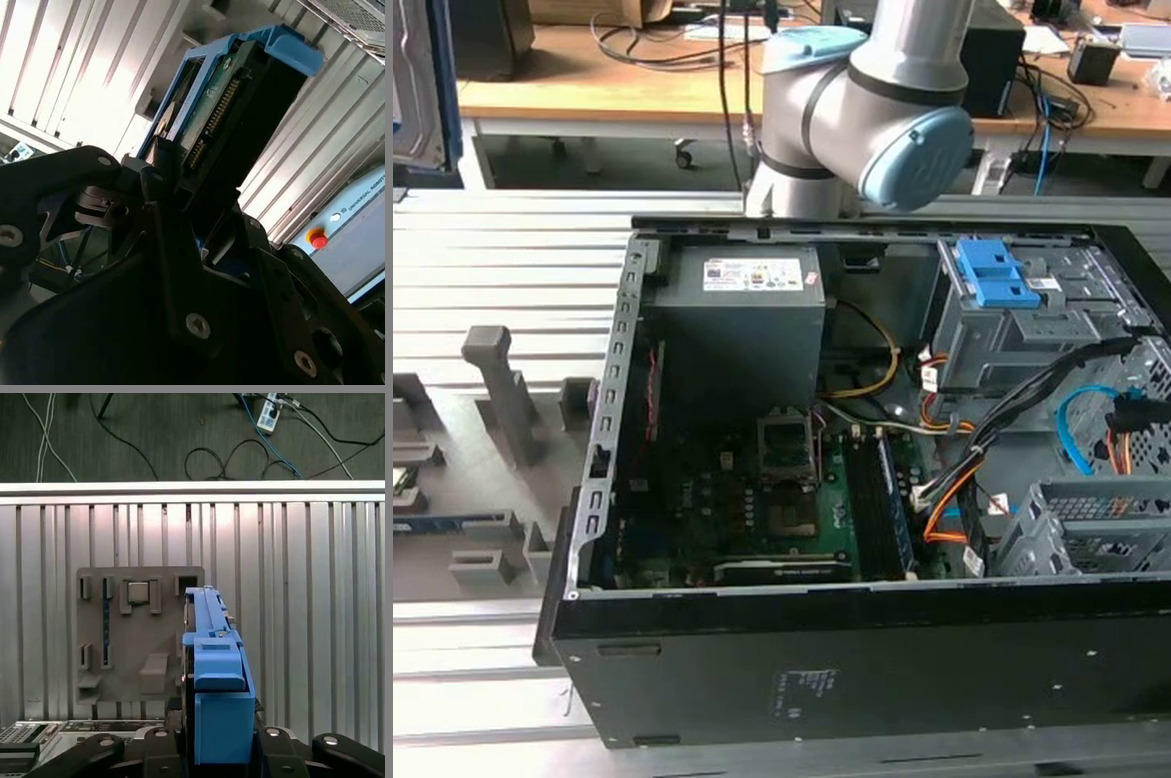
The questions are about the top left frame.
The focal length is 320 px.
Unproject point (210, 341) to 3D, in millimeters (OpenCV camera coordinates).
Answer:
(4, 30, 64)

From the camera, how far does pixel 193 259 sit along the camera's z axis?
0.083 meters

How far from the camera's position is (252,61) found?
105 millimetres

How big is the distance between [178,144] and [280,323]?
0.094 meters

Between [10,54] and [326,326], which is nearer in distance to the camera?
[326,326]

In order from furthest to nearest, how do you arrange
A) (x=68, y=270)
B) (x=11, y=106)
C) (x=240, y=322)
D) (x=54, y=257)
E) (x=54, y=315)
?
(x=54, y=257) > (x=68, y=270) > (x=11, y=106) > (x=240, y=322) > (x=54, y=315)

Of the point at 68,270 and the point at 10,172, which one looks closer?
the point at 10,172

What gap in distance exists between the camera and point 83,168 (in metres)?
0.099

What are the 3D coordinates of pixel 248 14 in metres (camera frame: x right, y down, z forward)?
(0.077, -0.246, 0.444)

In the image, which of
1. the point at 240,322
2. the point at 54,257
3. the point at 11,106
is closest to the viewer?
the point at 240,322

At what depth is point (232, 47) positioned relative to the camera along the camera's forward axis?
5.22 inches

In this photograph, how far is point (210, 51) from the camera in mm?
160

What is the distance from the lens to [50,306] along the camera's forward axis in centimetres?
6.1

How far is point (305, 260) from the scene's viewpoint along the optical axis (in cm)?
12.1

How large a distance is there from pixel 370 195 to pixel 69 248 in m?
1.438

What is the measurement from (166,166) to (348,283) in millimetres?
677

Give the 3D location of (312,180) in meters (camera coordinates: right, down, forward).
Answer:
(0.216, -0.021, 0.591)

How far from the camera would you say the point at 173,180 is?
12.1cm

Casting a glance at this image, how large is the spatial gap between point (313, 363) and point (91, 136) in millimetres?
515

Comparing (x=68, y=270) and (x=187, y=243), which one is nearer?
(x=187, y=243)

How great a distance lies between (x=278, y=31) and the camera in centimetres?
10.1

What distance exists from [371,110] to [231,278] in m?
0.538

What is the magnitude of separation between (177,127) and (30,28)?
0.408 metres
